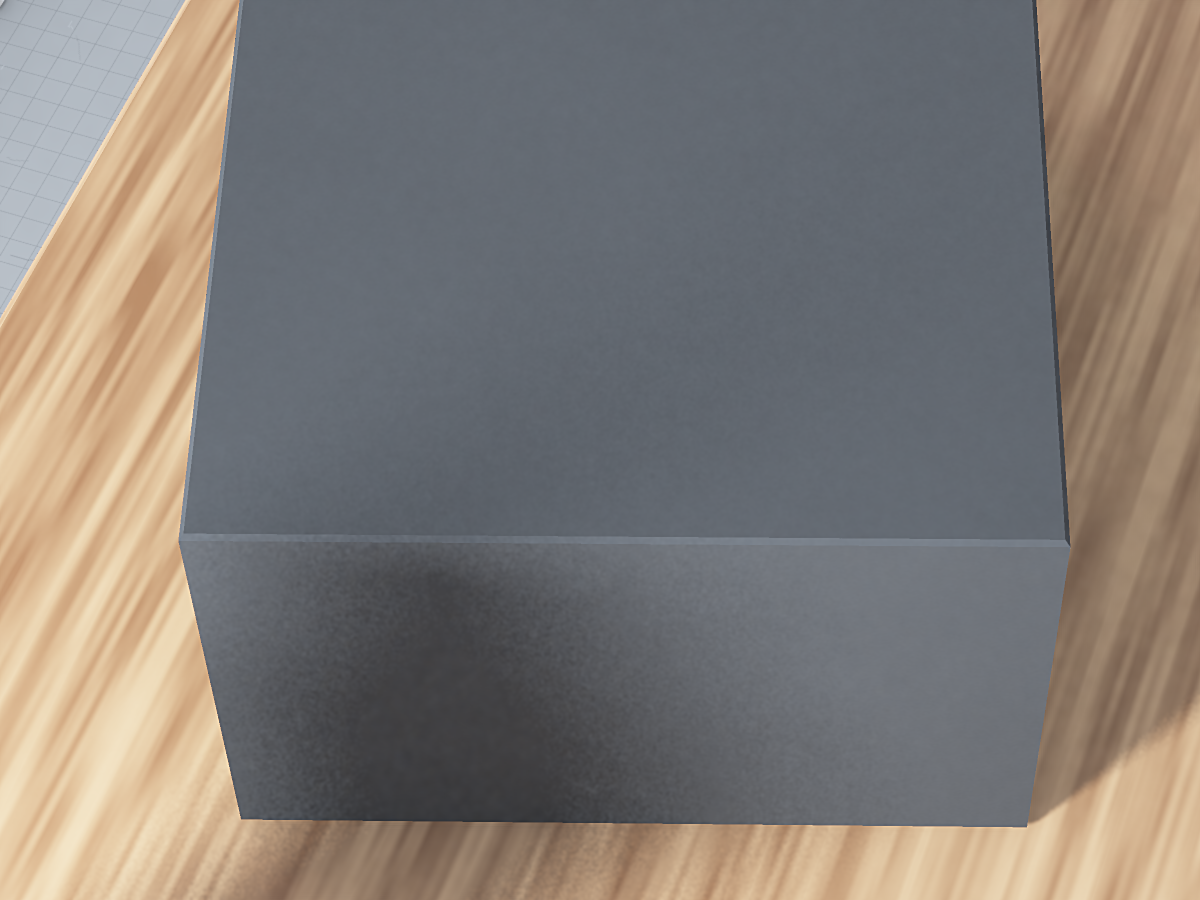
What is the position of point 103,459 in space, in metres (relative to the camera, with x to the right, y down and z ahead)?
(-0.092, 0.002, 0.643)

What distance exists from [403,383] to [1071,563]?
0.145 m

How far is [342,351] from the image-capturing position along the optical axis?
0.546m

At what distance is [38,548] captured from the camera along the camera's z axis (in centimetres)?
63.2

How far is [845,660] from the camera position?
550 mm

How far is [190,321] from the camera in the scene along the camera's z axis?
2.169 ft

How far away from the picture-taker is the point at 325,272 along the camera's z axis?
55.5 centimetres

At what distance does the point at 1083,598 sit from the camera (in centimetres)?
62.0

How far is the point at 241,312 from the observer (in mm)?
551

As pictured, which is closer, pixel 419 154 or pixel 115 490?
pixel 419 154

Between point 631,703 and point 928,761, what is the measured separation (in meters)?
0.052

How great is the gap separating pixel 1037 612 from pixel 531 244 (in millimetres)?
99

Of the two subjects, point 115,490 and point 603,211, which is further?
point 115,490

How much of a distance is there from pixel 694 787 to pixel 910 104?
119mm

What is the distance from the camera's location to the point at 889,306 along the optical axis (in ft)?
1.798

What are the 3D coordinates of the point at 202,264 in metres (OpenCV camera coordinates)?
(-0.076, -0.036, 0.669)

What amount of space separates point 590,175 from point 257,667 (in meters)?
0.096

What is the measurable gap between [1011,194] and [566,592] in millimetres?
98

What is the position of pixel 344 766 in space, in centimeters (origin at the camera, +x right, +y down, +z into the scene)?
(-4.3, 5.3, 58.2)

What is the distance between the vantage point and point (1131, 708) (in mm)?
607
